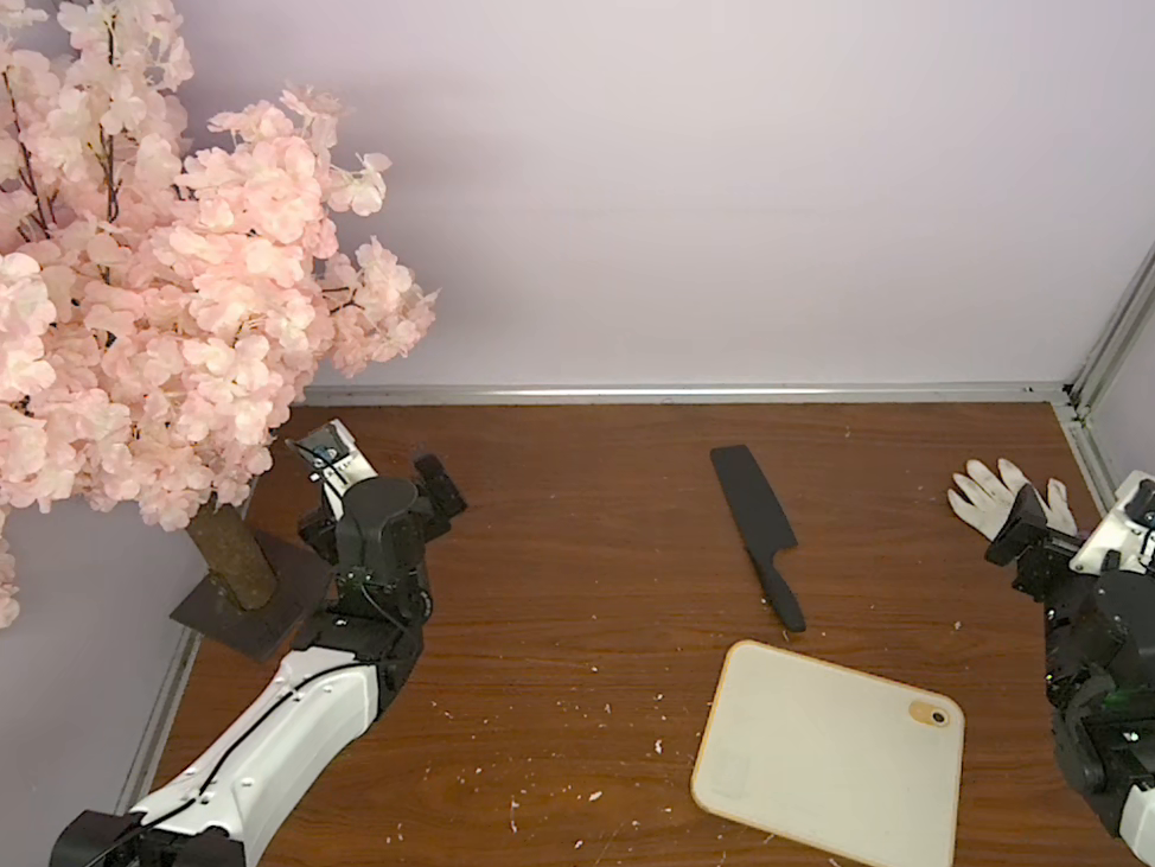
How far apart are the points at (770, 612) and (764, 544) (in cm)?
10.3
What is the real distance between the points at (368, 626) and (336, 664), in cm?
5.3
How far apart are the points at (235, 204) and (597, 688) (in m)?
0.596
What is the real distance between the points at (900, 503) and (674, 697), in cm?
40.6
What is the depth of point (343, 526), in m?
0.629
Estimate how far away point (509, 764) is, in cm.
89.9
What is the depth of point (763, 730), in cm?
91.1
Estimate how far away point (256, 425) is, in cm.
68.3
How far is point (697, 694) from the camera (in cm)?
94.2
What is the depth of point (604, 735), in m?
0.922
